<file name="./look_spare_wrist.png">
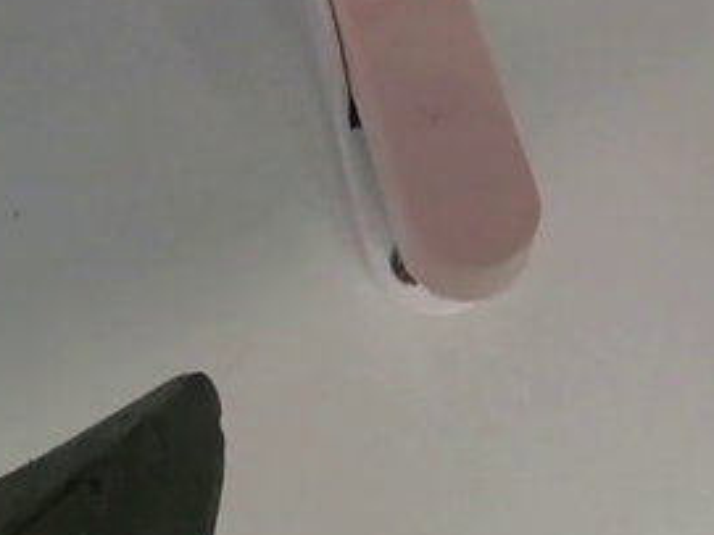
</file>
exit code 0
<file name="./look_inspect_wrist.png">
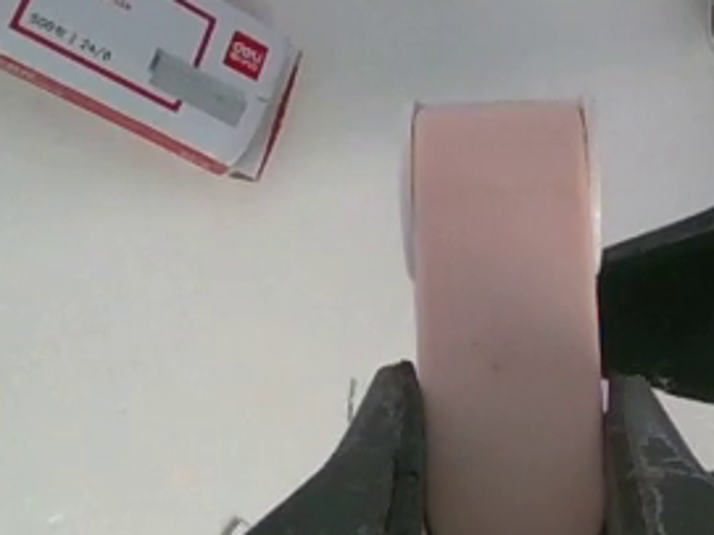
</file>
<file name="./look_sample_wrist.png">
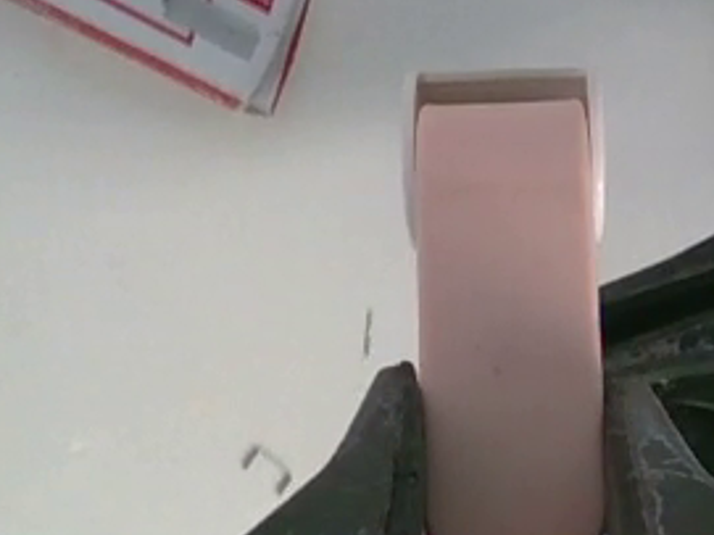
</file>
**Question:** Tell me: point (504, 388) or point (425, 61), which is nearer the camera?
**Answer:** Point (504, 388).

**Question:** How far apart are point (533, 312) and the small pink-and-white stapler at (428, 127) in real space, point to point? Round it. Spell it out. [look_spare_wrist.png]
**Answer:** Six centimetres.

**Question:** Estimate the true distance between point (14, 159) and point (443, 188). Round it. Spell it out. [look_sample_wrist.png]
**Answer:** Seventeen centimetres.

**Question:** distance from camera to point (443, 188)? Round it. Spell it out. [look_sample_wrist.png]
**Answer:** Fourteen centimetres.

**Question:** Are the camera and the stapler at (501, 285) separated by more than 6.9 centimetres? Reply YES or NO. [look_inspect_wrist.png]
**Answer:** YES.

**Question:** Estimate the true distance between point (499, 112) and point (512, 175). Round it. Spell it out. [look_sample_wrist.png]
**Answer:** One centimetre.

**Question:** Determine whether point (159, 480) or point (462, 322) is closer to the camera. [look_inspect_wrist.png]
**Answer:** Point (462, 322).

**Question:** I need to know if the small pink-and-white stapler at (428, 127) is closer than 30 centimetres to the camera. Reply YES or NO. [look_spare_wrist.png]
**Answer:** YES.

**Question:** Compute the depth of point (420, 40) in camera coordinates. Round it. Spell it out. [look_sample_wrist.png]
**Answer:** Thirty-four centimetres.

